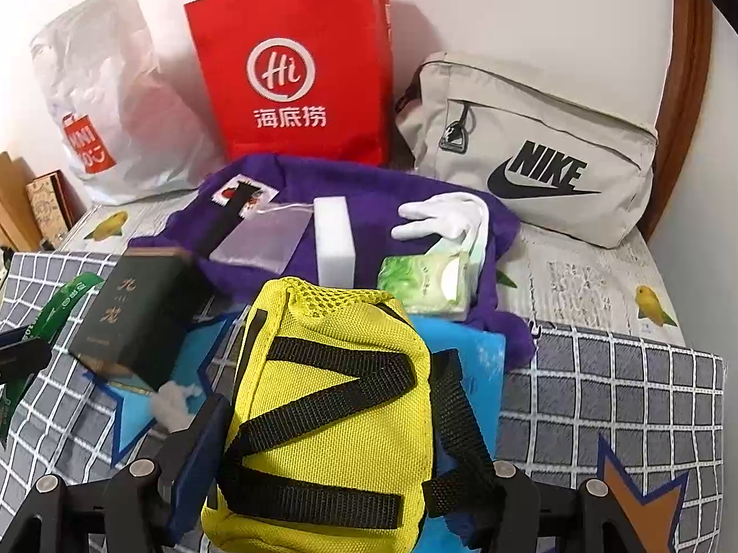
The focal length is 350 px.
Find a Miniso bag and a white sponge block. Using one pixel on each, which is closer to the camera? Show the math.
Miniso bag: pixel (133, 139), depth ≈ 35.5 cm
White sponge block: pixel (335, 250), depth ≈ 27.3 cm
Comparison: 27.3 < 35.5
Closer: white sponge block
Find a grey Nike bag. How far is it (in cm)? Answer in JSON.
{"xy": [503, 129], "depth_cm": 30.1}
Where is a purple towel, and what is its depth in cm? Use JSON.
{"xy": [375, 192], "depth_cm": 39.0}
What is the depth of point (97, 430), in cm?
24.7
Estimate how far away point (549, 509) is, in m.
0.060
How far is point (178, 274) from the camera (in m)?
0.279
